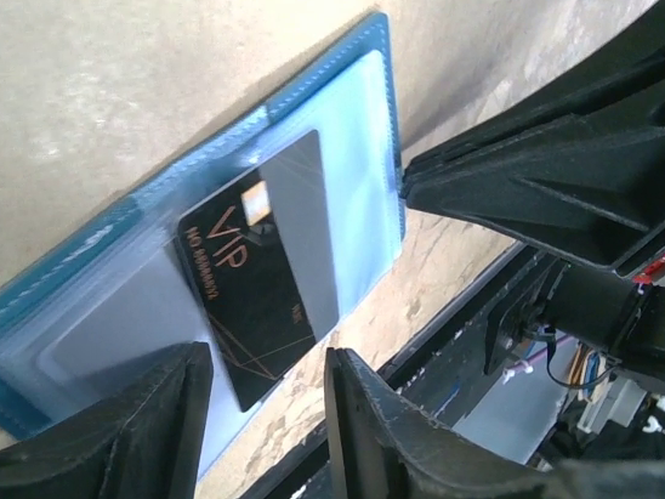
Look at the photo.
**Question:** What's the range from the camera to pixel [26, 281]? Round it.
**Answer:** 11 cm

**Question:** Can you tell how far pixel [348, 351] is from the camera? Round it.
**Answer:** 13 cm

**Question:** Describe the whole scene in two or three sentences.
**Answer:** A black card marked VIP sits in a blue holder with clear plastic pockets, lying on a beige surface. Black gripper fingers reach in from the right and bottom of the view. Cables and other dark equipment can be seen in the lower right.

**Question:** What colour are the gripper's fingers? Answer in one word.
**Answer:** Black

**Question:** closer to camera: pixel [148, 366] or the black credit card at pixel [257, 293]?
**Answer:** pixel [148, 366]

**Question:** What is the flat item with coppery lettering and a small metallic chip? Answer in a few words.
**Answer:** A VIP card, like a credit card

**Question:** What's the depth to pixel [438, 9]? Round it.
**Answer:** 20 cm

